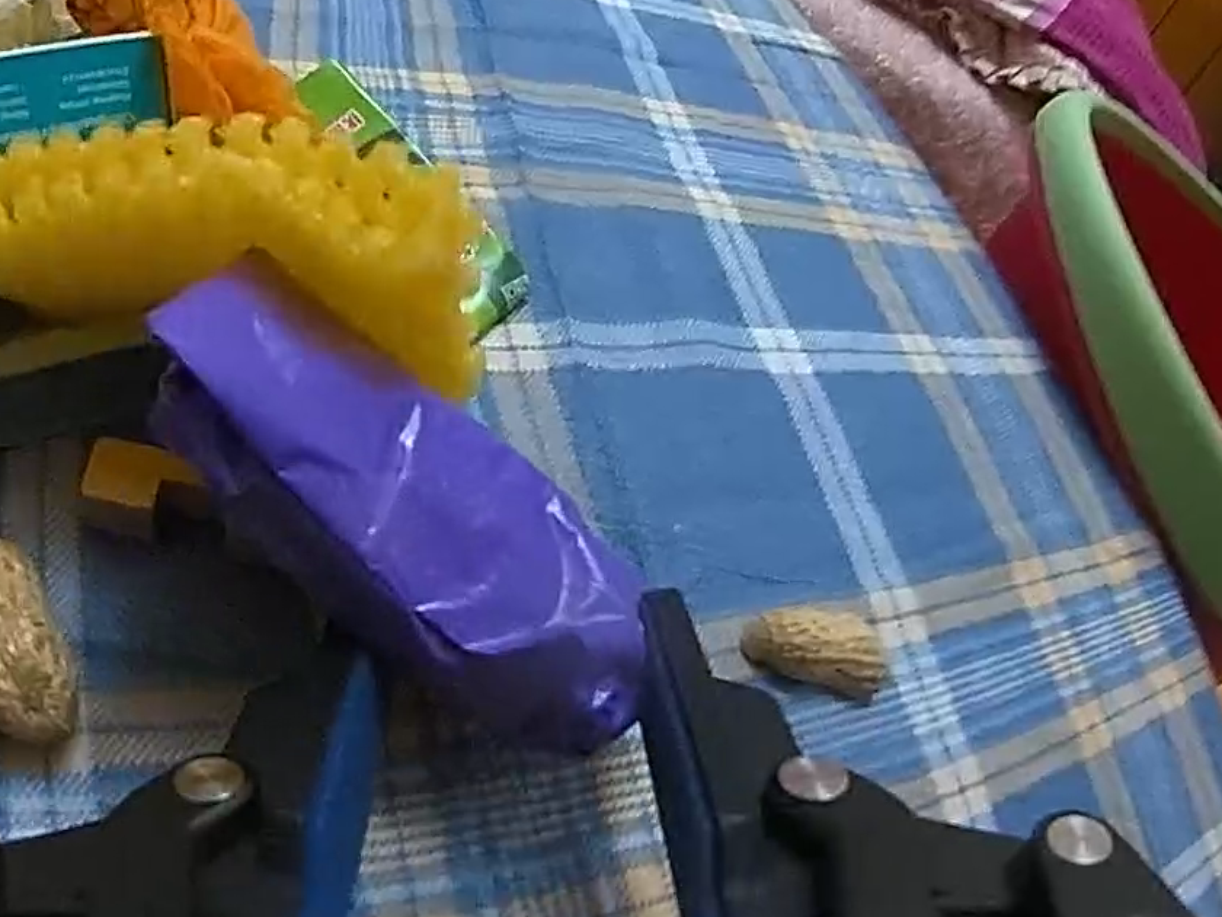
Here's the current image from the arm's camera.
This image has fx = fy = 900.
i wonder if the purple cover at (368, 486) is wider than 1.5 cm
Yes

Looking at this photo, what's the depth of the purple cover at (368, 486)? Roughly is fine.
0.10 m

